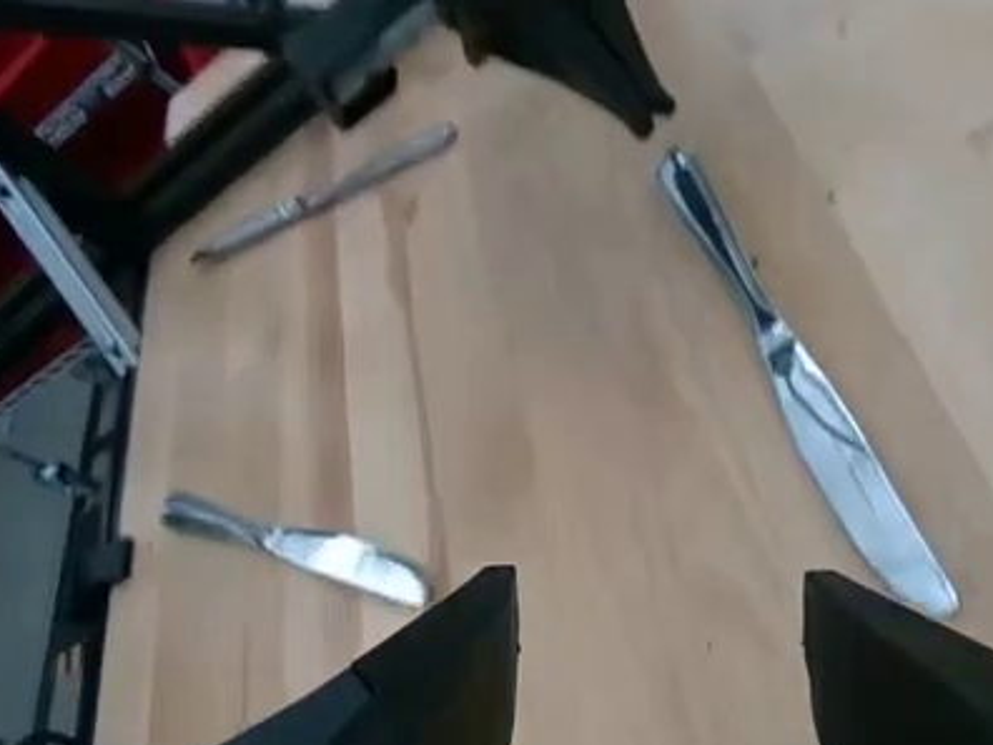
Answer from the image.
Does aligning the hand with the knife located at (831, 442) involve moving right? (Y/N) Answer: Y
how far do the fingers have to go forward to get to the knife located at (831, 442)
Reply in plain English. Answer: To be level with the knife located at (831, 442), the gripper must still advance 13.9 centimetres.
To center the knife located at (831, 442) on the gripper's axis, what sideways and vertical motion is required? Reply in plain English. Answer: The alignment correction needed for the knife located at (831, 442) in gripper coordinates is 6.3 centimetres right and 2.8 centimetres down.
